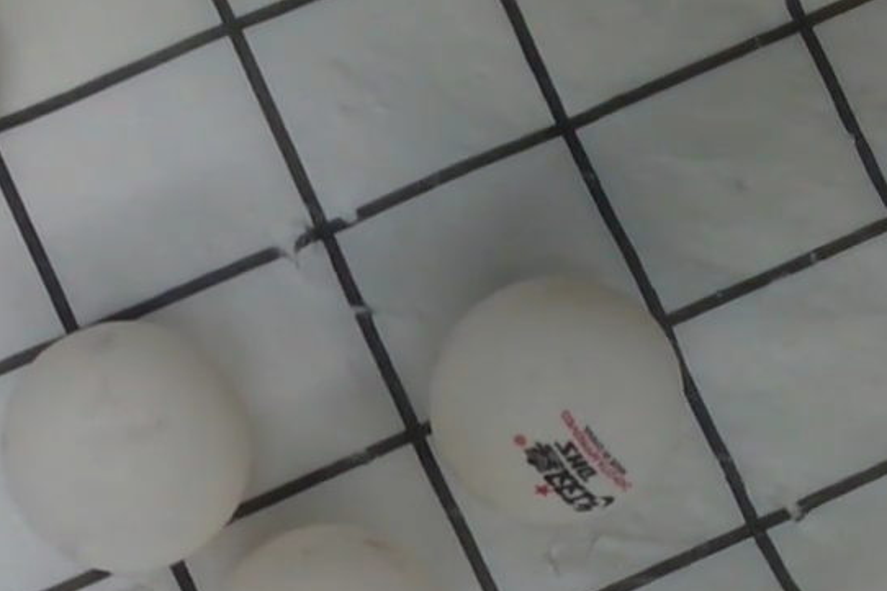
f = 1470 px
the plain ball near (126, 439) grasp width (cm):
3.9
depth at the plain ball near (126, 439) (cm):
22.0
